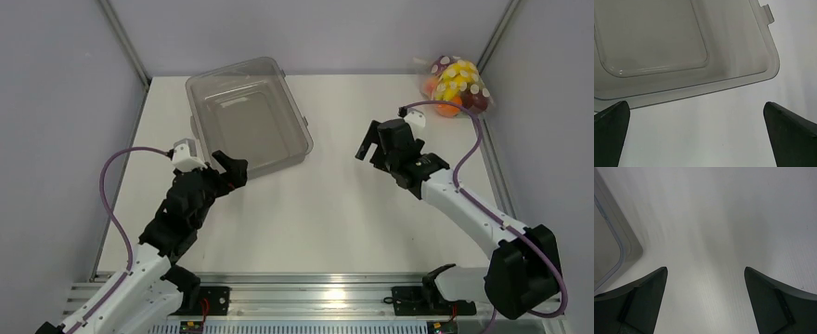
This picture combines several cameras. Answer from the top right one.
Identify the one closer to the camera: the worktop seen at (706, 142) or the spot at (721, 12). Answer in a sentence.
Of the two, the worktop seen at (706, 142) and the spot at (721, 12), the one nearest the camera is the worktop seen at (706, 142).

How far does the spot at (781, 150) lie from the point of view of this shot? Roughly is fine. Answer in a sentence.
Looking through the camera, the spot at (781, 150) is about 122 millimetres away.

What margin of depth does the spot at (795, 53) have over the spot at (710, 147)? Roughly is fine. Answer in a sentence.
The camera's distance to the spot at (795, 53) is greater than its distance to the spot at (710, 147) by 213 millimetres.

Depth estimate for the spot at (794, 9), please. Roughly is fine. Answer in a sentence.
The z-distance from the camera to the spot at (794, 9) is 637 millimetres.

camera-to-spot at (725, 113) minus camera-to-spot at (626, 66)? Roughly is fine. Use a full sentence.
The depth of the spot at (725, 113) minus the depth of the spot at (626, 66) comes out to 68 millimetres.

